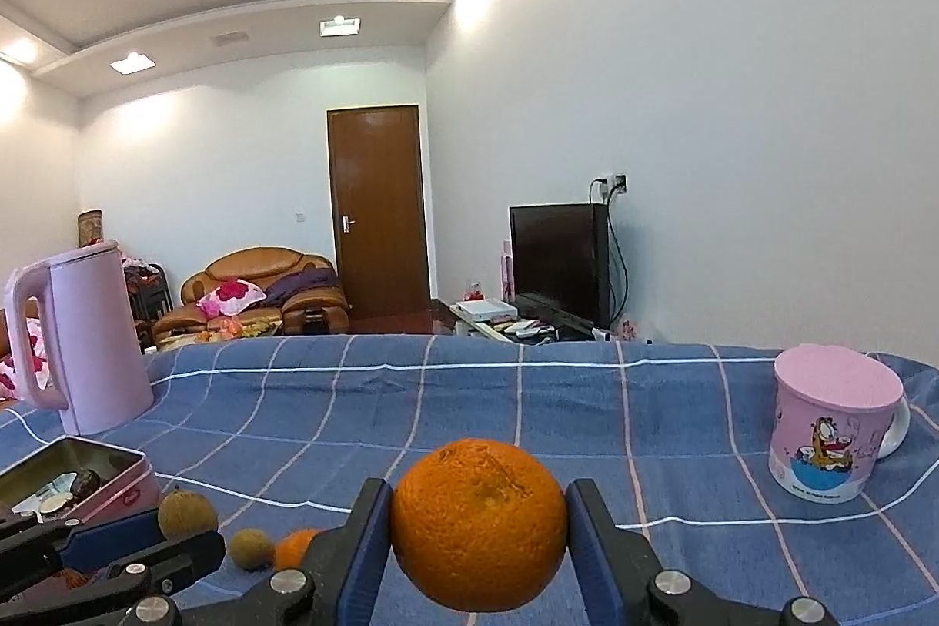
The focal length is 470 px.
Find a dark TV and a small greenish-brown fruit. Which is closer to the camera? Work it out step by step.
Dark TV: pixel (562, 256), depth ~ 176.6 cm
Small greenish-brown fruit: pixel (185, 513), depth ~ 15.4 cm
Comparison: 15.4 < 176.6
Closer: small greenish-brown fruit
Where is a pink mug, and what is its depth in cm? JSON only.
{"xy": [844, 413], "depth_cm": 22.4}
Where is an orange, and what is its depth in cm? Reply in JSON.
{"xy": [476, 517], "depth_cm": 10.2}
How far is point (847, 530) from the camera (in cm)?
21.6
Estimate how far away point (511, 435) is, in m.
0.381
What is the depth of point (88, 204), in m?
3.156
